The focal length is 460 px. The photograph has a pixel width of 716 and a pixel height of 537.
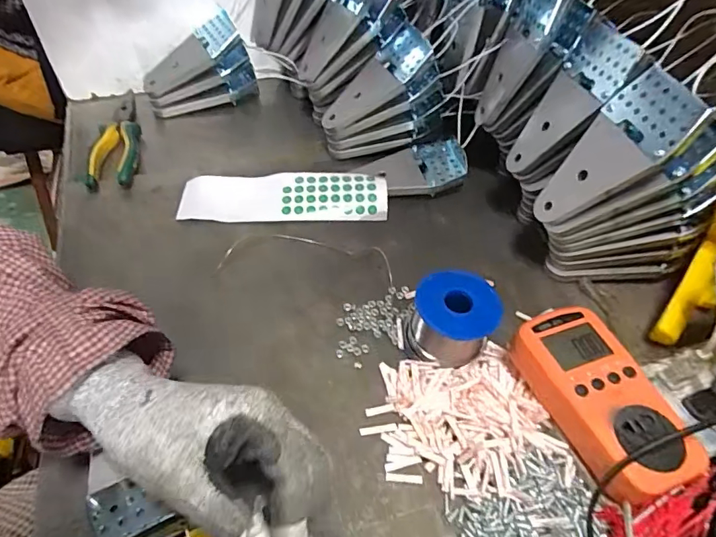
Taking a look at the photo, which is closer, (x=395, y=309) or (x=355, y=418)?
(x=355, y=418)

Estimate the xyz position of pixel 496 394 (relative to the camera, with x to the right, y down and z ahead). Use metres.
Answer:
(0.106, 0.097, 0.366)

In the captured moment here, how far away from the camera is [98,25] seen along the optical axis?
54.1cm

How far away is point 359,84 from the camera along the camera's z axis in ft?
1.743

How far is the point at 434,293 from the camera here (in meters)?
0.372

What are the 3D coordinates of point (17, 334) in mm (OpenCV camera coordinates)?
(-198, 39, 256)

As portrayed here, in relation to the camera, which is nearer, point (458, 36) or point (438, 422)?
point (438, 422)

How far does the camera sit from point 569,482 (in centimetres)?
32.7

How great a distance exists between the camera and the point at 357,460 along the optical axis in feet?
1.136

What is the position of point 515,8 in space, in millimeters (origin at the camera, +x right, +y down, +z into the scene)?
(154, -257, 471)

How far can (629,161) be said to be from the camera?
1.221 feet

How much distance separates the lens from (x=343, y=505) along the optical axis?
329 millimetres

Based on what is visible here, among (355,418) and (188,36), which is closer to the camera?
(355,418)

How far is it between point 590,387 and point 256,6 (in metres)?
0.553

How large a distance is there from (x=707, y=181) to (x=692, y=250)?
0.089 m

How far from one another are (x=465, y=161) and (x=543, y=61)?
0.121 metres

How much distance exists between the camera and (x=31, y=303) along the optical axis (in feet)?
0.933

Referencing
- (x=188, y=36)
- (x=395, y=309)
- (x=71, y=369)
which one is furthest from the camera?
(x=188, y=36)

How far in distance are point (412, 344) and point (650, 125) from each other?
247 millimetres

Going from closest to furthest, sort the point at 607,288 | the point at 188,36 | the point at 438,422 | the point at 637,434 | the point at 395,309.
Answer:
the point at 637,434 < the point at 438,422 < the point at 395,309 < the point at 607,288 < the point at 188,36

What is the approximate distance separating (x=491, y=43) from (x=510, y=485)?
41.8 cm

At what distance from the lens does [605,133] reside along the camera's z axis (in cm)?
39.3
